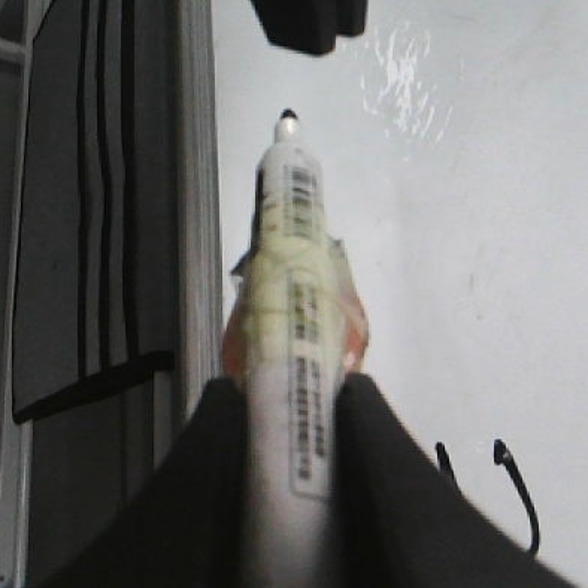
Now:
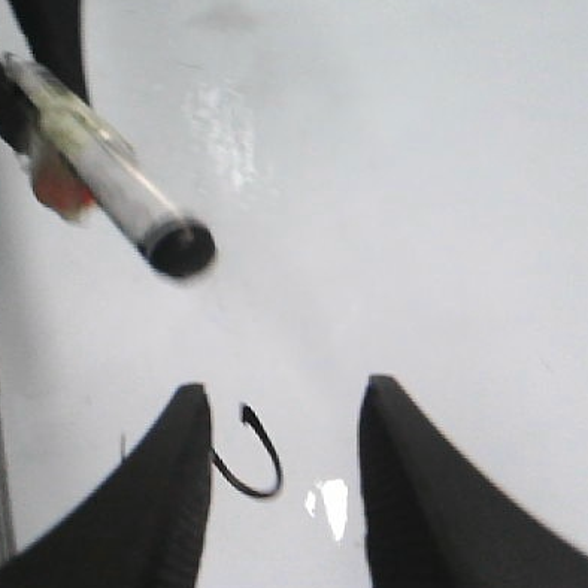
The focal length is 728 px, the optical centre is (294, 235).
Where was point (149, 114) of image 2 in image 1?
[410, 73]
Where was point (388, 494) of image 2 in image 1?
on the gripper
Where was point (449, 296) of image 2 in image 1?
out of view
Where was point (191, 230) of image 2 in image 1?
moved
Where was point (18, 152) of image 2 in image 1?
moved
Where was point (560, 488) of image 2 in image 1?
out of view
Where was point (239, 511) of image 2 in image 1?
hidden
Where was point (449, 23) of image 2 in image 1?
out of view
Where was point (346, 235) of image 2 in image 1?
out of view
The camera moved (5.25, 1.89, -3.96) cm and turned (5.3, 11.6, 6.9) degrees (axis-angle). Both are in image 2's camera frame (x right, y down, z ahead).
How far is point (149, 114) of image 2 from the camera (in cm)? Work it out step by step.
Match in image 1: (410, 73)
Lens distortion: small
Without the rotation = (410, 73) rotated by (-5.3, -11.6, -6.9) degrees = (245, 140)
Parallax in x = 245 − 149 = 96 px
Pixels from centre = 245 − 294 = -49 px
Depth = (focal length × move right − pixels from centre × move ahead) / parallax = (728 × 5.25 − (-49) × (-3.96)) / 96 = (3822 − 194.04) / 96 = 3627.96 / 96 = 37.8 cm
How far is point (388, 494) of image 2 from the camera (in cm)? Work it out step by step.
Match in image 1: it moves with the camera, so can't triangulate
Depth by eye ≈ 9.3 cm
